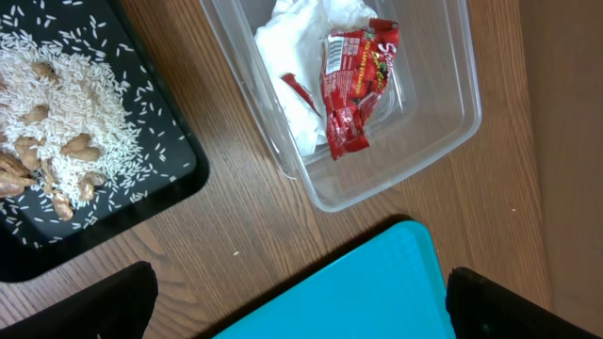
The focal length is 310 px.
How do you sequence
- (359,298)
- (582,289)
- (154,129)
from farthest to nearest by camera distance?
(582,289), (359,298), (154,129)

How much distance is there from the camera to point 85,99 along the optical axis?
25.1cm

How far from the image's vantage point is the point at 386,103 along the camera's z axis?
36.2cm

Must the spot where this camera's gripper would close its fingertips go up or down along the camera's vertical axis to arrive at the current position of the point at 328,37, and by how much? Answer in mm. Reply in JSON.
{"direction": "up", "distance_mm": 146}

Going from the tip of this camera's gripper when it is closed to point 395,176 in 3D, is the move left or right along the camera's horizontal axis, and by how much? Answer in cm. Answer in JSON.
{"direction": "right", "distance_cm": 8.2}

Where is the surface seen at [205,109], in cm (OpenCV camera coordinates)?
(-9.4, -5.9, 29.6)

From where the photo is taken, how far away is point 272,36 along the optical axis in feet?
0.868

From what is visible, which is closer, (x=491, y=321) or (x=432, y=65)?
(x=491, y=321)

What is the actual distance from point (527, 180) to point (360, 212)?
31.4 cm

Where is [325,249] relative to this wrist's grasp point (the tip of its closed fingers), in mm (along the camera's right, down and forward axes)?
(29, 64, 287)

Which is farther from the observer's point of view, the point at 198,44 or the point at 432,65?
the point at 432,65

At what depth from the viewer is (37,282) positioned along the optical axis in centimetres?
27.7

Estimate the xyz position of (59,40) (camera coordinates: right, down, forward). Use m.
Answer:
(-0.194, -0.104, 0.242)

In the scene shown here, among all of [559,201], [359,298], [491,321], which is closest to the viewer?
[491,321]

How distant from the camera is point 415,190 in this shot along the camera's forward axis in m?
0.415

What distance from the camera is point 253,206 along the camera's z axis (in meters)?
0.336

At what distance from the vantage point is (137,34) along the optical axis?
26.1cm

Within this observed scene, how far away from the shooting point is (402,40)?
34.8 centimetres

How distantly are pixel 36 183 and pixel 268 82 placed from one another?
21.3 centimetres

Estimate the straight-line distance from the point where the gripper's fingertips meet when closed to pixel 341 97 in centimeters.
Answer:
22.1

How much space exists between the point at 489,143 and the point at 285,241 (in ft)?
1.087

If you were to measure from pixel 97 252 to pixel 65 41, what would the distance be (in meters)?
0.188

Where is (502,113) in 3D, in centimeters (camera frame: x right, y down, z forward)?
(29.1, -8.4, 44.3)

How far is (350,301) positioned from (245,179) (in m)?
0.227

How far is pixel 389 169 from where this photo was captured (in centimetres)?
28.7

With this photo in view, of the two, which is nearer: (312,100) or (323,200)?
(323,200)

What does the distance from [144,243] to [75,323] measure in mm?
268
